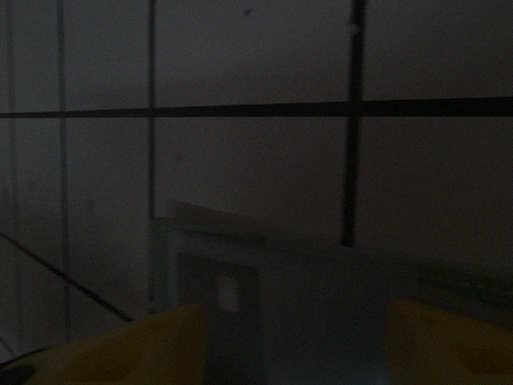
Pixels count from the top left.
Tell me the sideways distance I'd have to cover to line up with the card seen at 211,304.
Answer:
27 mm to the left, more or less.
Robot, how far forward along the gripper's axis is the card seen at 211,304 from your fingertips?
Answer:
31 mm forward.
